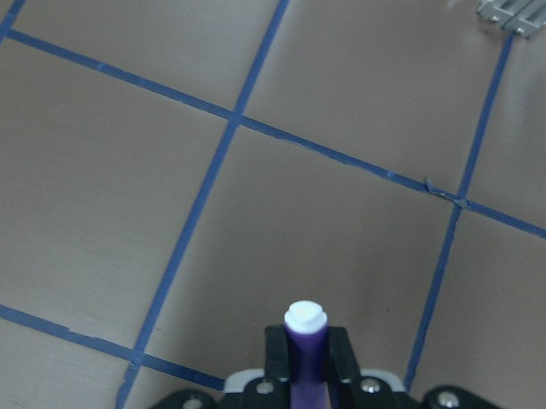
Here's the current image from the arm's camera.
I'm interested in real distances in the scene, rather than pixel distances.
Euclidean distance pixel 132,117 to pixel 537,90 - 437 mm
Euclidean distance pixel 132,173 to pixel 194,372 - 189 mm
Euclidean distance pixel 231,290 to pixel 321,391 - 274 mm
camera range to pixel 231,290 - 379 mm
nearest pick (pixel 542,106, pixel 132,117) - pixel 132,117
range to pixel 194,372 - 363 mm
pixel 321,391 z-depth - 112 mm
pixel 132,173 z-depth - 386 mm
